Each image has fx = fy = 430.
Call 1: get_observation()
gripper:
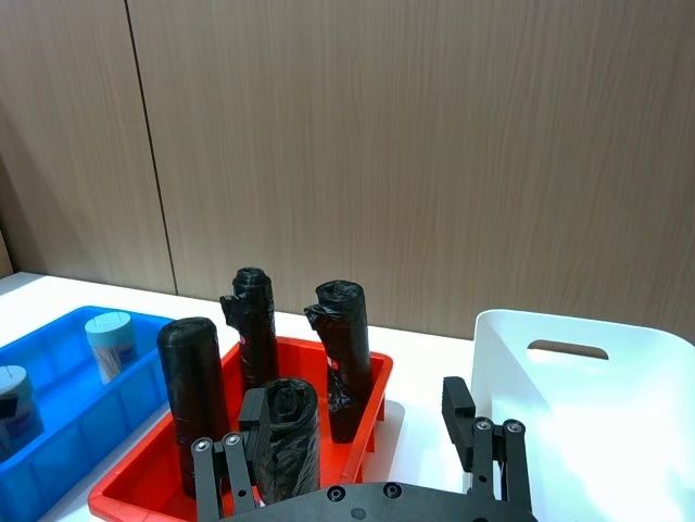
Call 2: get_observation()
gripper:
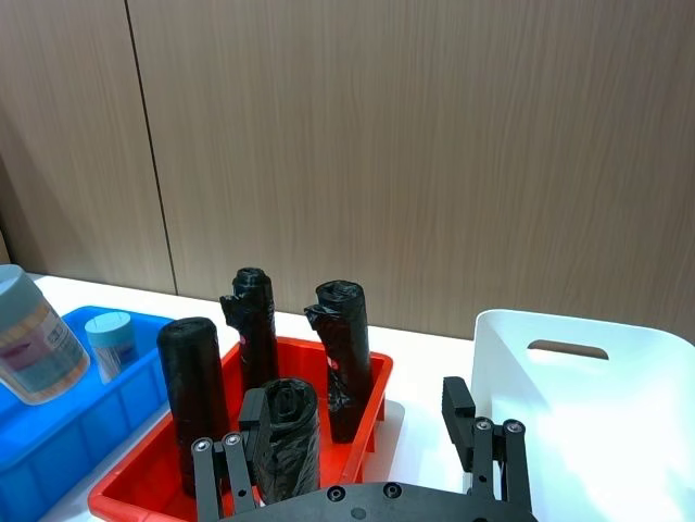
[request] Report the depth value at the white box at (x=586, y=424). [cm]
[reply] It's roughly 45.4 centimetres from the lens.
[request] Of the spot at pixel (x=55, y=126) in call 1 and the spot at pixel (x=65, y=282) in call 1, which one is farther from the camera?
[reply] The spot at pixel (x=65, y=282) in call 1 is further.
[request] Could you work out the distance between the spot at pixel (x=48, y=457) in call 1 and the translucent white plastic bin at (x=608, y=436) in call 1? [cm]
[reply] Estimated: 53.0 centimetres.
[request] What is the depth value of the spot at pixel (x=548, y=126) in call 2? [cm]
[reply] 50.0 centimetres from the camera.
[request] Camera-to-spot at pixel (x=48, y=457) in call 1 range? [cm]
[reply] 35.7 centimetres from the camera.
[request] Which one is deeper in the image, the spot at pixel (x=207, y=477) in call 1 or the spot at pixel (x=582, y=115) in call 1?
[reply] The spot at pixel (x=582, y=115) in call 1 is the more distant one.
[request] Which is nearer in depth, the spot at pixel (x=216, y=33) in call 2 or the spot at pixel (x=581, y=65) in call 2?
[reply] The spot at pixel (x=581, y=65) in call 2 is closer.
